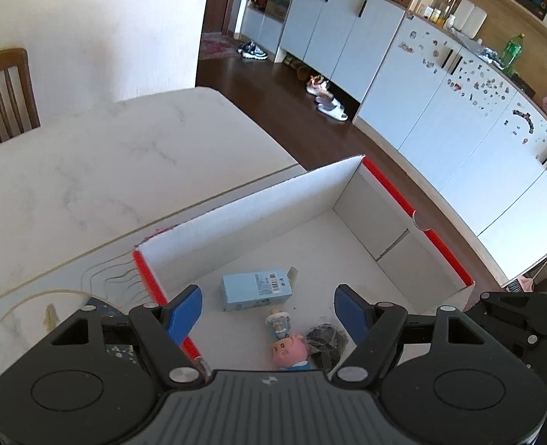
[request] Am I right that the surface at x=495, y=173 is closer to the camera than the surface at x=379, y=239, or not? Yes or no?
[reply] no
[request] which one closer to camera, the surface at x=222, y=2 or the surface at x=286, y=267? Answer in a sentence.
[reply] Weighing the surface at x=222, y=2 against the surface at x=286, y=267 for camera distance, the nearer is the surface at x=286, y=267.
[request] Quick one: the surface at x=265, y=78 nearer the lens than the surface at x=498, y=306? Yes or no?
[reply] no
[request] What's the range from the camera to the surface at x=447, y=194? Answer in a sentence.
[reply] The image puts the surface at x=447, y=194 at a depth of 1.63 m.
